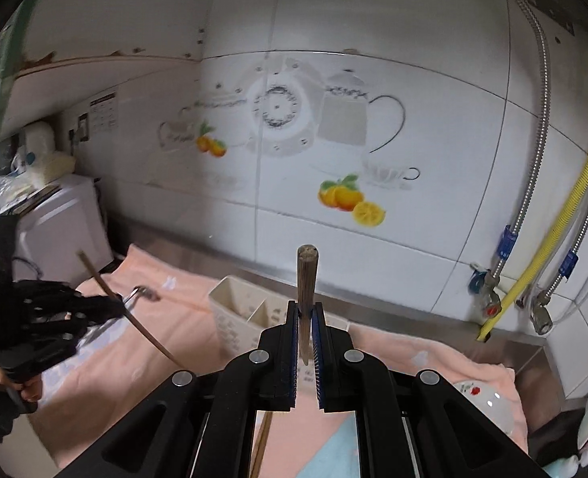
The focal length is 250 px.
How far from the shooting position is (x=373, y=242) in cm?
35.4

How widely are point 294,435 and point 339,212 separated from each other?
343 mm

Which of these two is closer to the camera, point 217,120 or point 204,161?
point 217,120

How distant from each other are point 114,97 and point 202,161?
340 mm

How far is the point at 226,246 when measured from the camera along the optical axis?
1.534 ft

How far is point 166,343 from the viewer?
1.278ft

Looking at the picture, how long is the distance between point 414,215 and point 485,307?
168 millimetres

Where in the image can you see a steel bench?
[514,337]

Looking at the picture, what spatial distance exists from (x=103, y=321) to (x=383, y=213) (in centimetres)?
35.4

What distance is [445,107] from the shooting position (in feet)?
0.761

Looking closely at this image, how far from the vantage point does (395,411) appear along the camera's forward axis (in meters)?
0.046

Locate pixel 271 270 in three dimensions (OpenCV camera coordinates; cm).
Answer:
(-4.1, 5.7, 44.3)

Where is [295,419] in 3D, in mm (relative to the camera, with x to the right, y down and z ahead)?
(0, 276, 305)

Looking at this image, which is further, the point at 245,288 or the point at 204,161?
the point at 204,161

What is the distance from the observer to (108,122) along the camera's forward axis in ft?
1.440

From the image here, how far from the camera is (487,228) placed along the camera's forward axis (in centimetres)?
27.3

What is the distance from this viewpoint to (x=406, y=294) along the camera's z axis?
372 millimetres

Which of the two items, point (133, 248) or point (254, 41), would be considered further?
point (133, 248)
